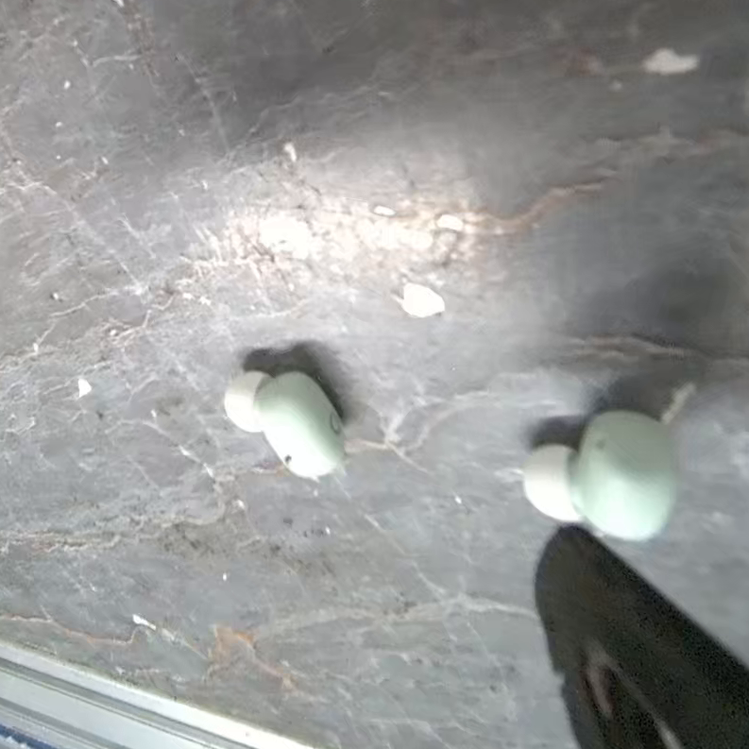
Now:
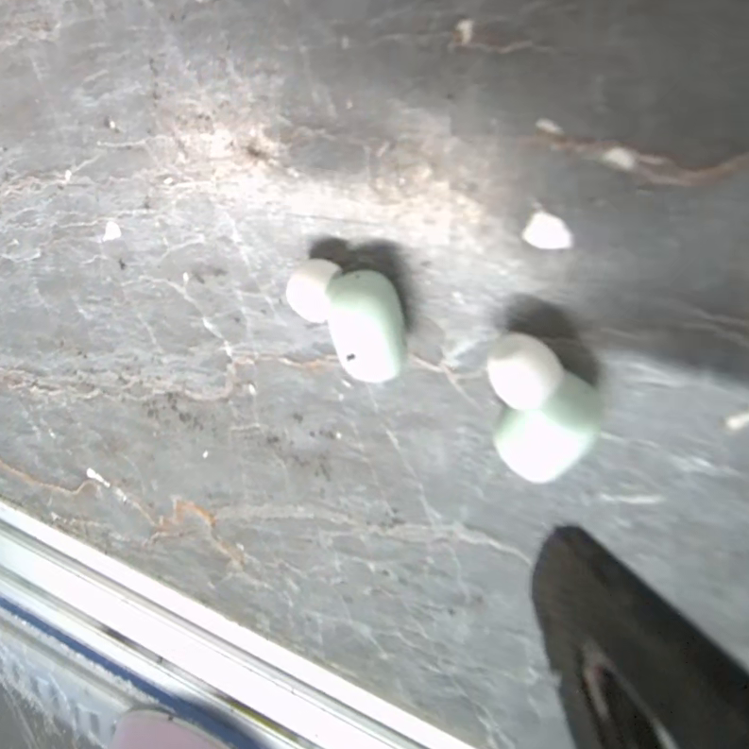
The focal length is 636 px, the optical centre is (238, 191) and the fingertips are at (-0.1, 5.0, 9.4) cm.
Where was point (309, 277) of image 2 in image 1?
[237, 393]
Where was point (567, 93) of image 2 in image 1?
[386, 181]
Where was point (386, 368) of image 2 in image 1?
[322, 462]
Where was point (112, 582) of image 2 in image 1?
[189, 727]
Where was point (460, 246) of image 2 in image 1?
[358, 331]
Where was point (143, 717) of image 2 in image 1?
out of view
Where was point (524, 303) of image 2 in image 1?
[430, 368]
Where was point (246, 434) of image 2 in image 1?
[252, 549]
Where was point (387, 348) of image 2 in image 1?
[316, 442]
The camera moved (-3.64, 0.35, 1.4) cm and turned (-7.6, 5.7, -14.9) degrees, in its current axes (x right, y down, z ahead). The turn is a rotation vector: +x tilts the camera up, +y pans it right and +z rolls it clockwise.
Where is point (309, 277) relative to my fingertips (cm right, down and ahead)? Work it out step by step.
Match in image 1: (237, 393)
Lens distortion: small
Corrected for the turn = (237, 393) rotated by (7.6, -5.7, 14.9) degrees = (135, 291)
Shift in x = 135 − 309 = -174 px
Pixels from centre = 135 − 238 = -103 px
Depth = (focal length × move right − pixels from centre × move ahead) ÷ shift = (636 × (-3.64) − (-103) × 1.4) ÷ (-174) = (-2315.04 − (-144.2)) ÷ (-174) = -2170.84 ÷ (-174) = 12.5 cm
Right of the camera = (x − centre x) × depth ÷ focal length = (309 − 238) × 12.5 ÷ 636 = 1.4 cm
Down from the camera = (y − centre y) × depth ÷ focal length = (277 − 191) × 12.5 ÷ 636 = 1.7 cm
From the fingertips = (right, down, depth) − fingertips = (1.4, 1.7, 12.5) − (-0.1, 5.0, 9.4) = (1.5, -3.3, 3.1) cm
Would closing now pinch that exact spot? no
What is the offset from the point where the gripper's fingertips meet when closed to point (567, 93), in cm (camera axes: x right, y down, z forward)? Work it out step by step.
Match in image 1: (386, 181)
Lens distortion: small
Corrected for the turn = (386, 181) rotated by (7.6, -5.7, 14.9) degrees = (330, 128)
Shift in x = 330 − 567 = -237 px
Pixels from centre = 330 − 238 = 92 px
Depth = (focal length × move right − pixels from centre × move ahead) ÷ shift = (636 × (-3.64) − 92 × 1.4) ÷ (-237) = (-2315.04 − 128.8) ÷ (-237) = -2443.84 ÷ (-237) = 10.3 cm
Right of the camera = (x − centre x) × depth ÷ focal length = (567 − 238) × 10.3 ÷ 636 = 5.3 cm
Down from the camera = (y − centre y) × depth ÷ focal length = (93 − 191) × 10.3 ÷ 636 = -1.6 cm
From the fingertips = (right, down, depth) − fingertips = (5.3, -1.6, 10.3) − (-0.1, 5.0, 9.4) = (5.4, -6.6, 0.9) cm
Would closing now pinch that exact spot? no
